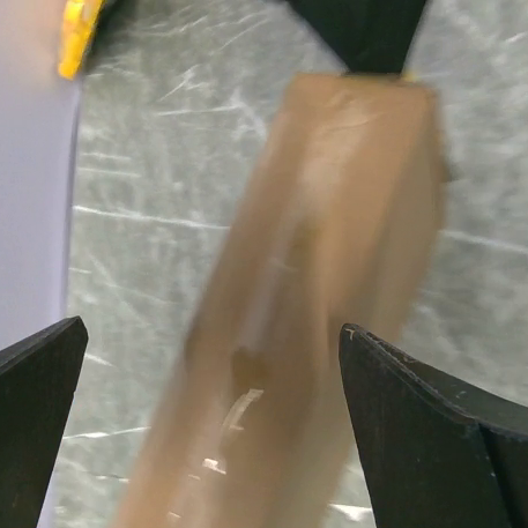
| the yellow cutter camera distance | 446 mm. |
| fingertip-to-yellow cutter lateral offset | Left by 153 mm. |
